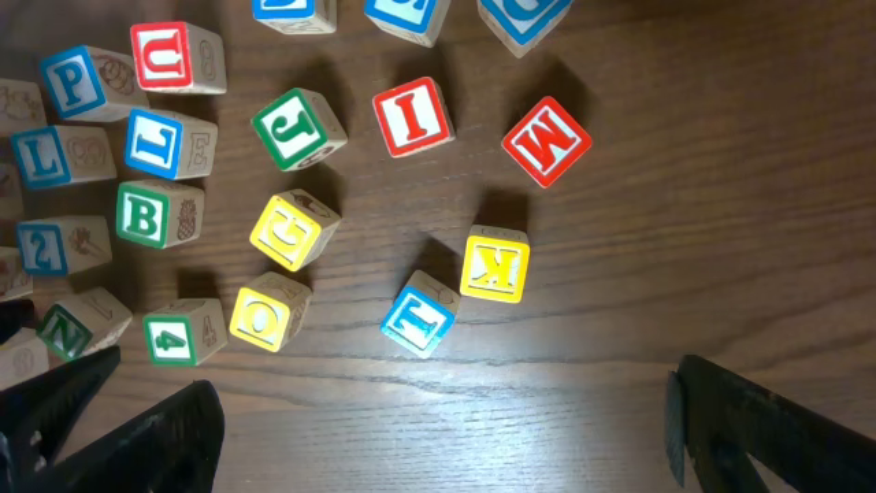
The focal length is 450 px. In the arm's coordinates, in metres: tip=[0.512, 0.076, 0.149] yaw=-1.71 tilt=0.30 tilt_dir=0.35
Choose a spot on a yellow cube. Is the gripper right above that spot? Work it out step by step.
Yellow cube: pixel (271, 303)
Going straight down, the gripper lands at: (470, 274)
Gap right in the image ≈ -0.105 m
Gap up in the image ≈ -0.021 m
Image right, in the arm's axes = (cos(yaw), sin(yaw)) = (cos(-1.71), sin(-1.71)) = (-0.139, -0.990)
Image up, in the arm's axes = (-sin(yaw), cos(yaw)) = (0.990, -0.139)
Move = gap right × image right + gap up × image up = -0.105 × (-0.139, -0.990) + (-0.021) × (0.990, -0.139) = (-0.006, 0.107) m
Goal = tip + move = (0.512, 0.076) + (-0.006, 0.107) = (0.506, 0.183) m
Length of the move = √((-0.006)² + 0.107²) = 0.107 m
Lined up (within 0.02 m)? 0.107 ≥ 0.02, so no
